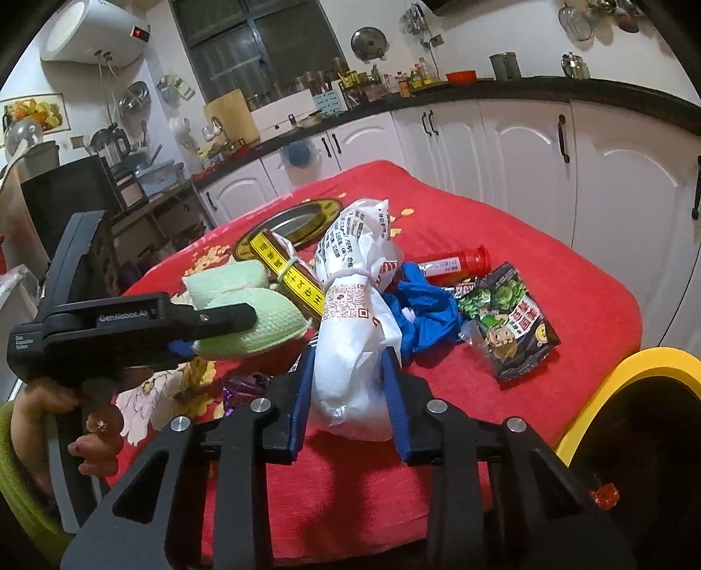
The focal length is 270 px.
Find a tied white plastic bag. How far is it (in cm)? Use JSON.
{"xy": [356, 260], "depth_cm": 16.9}
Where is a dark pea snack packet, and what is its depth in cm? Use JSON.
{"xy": [515, 331], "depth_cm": 14.2}
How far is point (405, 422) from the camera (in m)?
0.07
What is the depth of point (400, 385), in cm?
9.0
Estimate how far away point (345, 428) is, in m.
0.11
